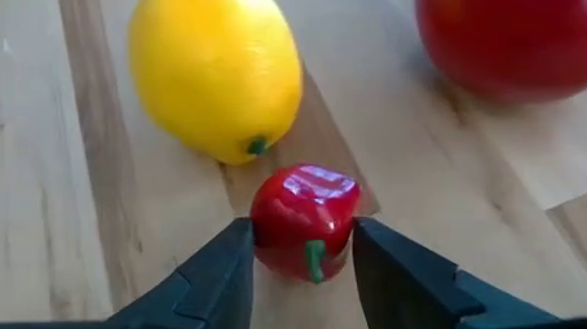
Prompt: Can you tell me whether the red tomato near (535, 10) or the spot at (162, 321) is closer to the camera?
A: the spot at (162, 321)
B: the red tomato near (535, 10)
Response: A

Prompt: Estimate how far from the lens the spot at (43, 200) is.
A: 14.2cm
B: 9.4cm
Response: A

Prompt: Tell me how far into the scene the tiny red berry near (303, 221) sits, measured from the camera.
A: 6.6cm
B: 10.5cm
Response: B

Prompt: The yellow lemon near (215, 58) from the spot at (455, 274), distance?
A: 7.9cm
B: 4.1cm
Response: A

Prompt: How far is the yellow lemon near (215, 58) from me, looking through this camera?
A: 19.2cm
B: 11.3cm
C: 32.6cm
Response: B

Prompt: Find which of the spot at (455, 274) and the spot at (250, 21) lies farther from the camera.
A: the spot at (455, 274)
B: the spot at (250, 21)
Response: B

Prompt: Distance from camera to the spot at (252, 43): does it exceed 6cm?
A: Yes
B: No
Response: A

